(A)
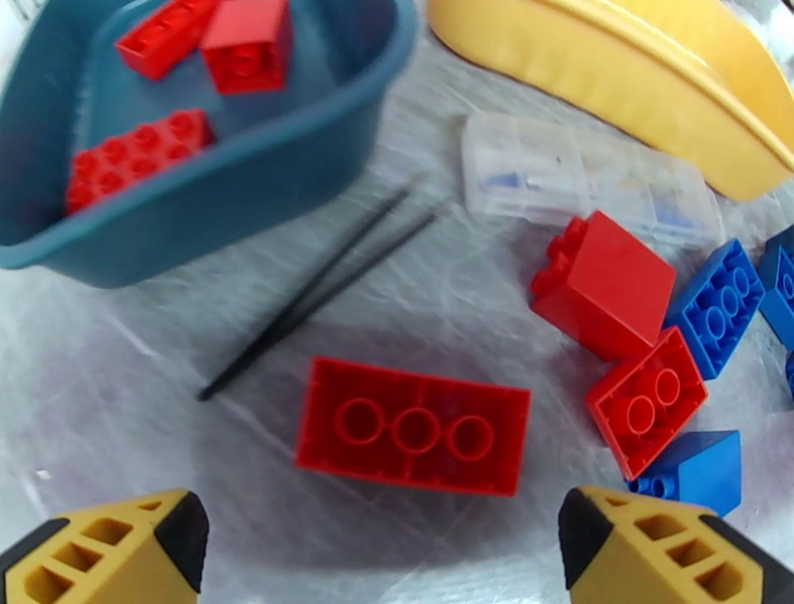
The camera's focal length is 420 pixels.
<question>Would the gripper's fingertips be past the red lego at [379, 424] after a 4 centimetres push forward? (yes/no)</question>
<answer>yes</answer>
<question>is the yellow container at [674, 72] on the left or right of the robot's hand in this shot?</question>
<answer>right</answer>
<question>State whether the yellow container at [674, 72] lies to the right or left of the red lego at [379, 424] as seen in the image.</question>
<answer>right</answer>
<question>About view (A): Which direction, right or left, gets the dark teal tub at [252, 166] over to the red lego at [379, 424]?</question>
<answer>right</answer>
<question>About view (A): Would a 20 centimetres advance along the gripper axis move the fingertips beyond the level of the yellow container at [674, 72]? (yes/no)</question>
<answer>yes</answer>
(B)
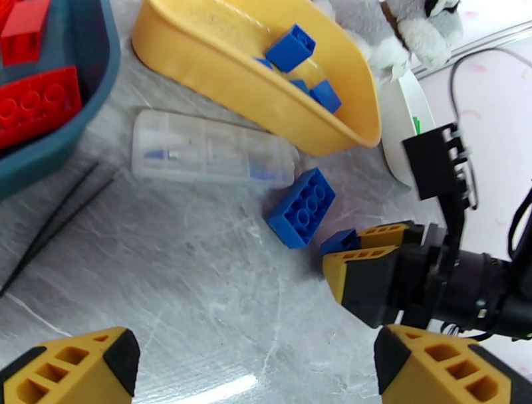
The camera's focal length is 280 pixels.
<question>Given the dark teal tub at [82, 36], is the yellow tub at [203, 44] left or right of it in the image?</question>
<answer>right</answer>
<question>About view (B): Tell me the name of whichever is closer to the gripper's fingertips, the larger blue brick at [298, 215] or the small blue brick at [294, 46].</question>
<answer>the larger blue brick</answer>
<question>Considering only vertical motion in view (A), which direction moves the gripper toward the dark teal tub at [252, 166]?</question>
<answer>up</answer>
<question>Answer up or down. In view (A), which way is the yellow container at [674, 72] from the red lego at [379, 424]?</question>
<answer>up</answer>
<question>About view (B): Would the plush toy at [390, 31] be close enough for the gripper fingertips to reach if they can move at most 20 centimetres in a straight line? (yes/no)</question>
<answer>no</answer>
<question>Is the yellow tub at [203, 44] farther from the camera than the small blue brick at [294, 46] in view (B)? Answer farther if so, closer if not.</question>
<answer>closer</answer>
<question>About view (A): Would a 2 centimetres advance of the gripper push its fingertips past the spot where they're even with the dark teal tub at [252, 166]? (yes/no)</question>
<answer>no</answer>
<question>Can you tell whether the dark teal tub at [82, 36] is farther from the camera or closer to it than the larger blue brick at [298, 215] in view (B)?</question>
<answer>closer</answer>
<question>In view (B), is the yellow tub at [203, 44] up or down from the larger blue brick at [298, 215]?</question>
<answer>up</answer>
